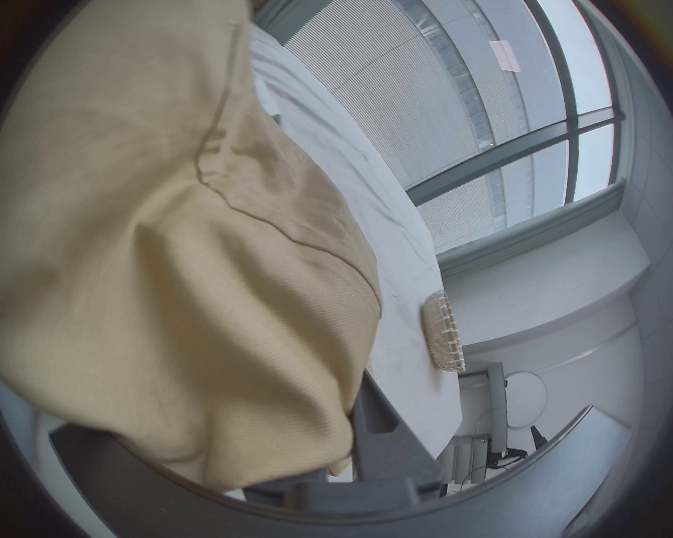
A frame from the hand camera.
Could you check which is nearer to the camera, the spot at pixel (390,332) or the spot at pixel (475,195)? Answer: Out of the spot at pixel (390,332) and the spot at pixel (475,195), closest to the camera is the spot at pixel (390,332).
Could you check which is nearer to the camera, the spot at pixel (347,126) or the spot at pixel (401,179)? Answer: Out of the spot at pixel (347,126) and the spot at pixel (401,179), closest to the camera is the spot at pixel (347,126).
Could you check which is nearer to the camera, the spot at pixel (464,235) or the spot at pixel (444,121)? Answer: Out of the spot at pixel (464,235) and the spot at pixel (444,121), closest to the camera is the spot at pixel (444,121).
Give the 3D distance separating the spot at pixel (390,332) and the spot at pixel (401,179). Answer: The direct distance between the spot at pixel (390,332) and the spot at pixel (401,179) works out to 127.9 centimetres.
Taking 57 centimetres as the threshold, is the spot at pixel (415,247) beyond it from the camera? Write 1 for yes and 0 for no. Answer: 1
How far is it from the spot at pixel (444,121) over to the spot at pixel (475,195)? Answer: The spot at pixel (444,121) and the spot at pixel (475,195) are 61.9 centimetres apart.
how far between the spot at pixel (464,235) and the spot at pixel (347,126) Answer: Between the spot at pixel (464,235) and the spot at pixel (347,126), the distance is 147.0 centimetres.
